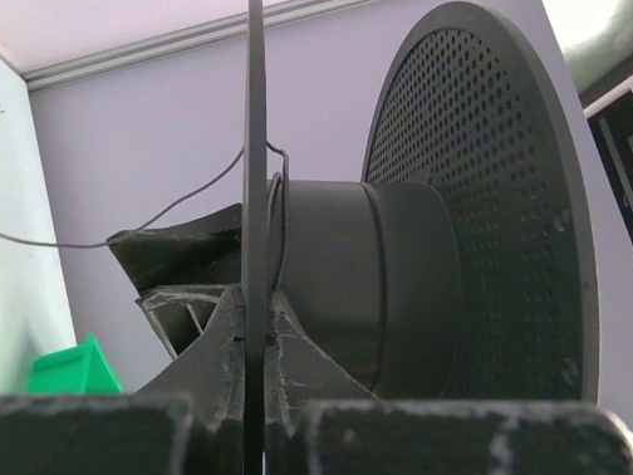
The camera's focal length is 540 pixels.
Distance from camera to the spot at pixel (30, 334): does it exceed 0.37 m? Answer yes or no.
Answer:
Yes.
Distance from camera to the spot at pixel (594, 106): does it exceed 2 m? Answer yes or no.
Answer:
Yes.
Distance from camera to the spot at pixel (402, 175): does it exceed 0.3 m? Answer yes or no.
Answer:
No.
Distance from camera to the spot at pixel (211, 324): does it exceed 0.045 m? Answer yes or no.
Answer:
Yes.
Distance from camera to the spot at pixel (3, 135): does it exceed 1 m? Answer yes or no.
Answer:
No.
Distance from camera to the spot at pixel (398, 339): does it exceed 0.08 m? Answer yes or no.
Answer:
Yes.
